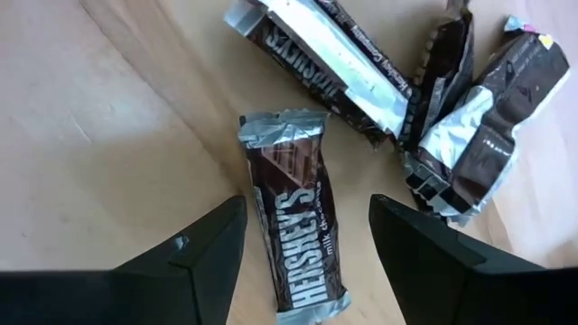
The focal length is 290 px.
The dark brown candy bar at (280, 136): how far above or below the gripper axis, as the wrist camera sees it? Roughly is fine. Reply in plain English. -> Roughly 29 mm up.
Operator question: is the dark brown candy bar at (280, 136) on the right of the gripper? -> No.
